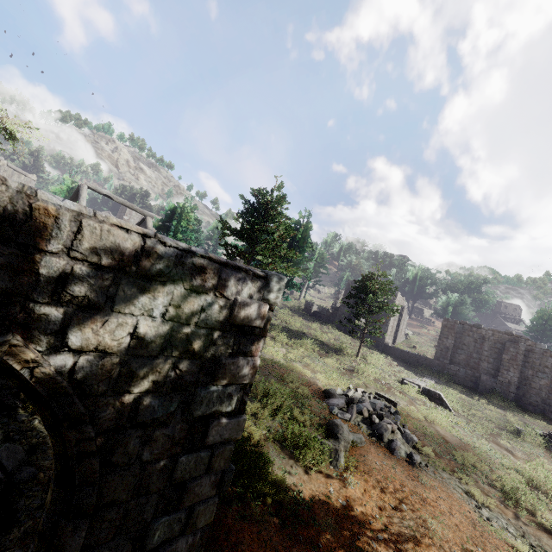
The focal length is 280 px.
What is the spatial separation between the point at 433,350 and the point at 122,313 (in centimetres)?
4218

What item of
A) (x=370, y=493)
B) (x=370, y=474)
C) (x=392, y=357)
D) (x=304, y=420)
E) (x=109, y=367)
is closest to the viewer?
(x=109, y=367)

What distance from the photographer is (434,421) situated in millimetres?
14859

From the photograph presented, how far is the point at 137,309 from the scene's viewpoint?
2.90 meters

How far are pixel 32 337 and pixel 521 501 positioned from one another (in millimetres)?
15390

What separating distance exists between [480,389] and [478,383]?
1.90 ft

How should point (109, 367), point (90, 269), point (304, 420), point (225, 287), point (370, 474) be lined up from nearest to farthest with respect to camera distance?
point (90, 269) → point (109, 367) → point (225, 287) → point (370, 474) → point (304, 420)

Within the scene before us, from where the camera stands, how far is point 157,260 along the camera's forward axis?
9.75 feet

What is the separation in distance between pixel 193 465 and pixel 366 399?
12139 mm

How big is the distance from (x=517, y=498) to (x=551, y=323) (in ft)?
148

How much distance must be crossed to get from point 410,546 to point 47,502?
756 cm

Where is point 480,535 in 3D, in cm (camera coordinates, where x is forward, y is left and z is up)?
(761, -564, -714)

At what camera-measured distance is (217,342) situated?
12.2 ft

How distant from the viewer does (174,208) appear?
3058 cm

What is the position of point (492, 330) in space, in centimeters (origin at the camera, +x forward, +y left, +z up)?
(2541, -1997, -504)

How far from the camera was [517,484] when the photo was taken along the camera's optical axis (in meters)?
10.7

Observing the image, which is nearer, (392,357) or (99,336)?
(99,336)

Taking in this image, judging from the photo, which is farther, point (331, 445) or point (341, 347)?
point (341, 347)

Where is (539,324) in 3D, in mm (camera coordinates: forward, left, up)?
(42156, -40246, -7443)

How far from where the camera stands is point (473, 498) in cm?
952

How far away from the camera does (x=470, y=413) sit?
19.0 metres

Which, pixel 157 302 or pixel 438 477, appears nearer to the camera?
pixel 157 302

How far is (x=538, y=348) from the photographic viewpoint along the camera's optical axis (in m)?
23.2
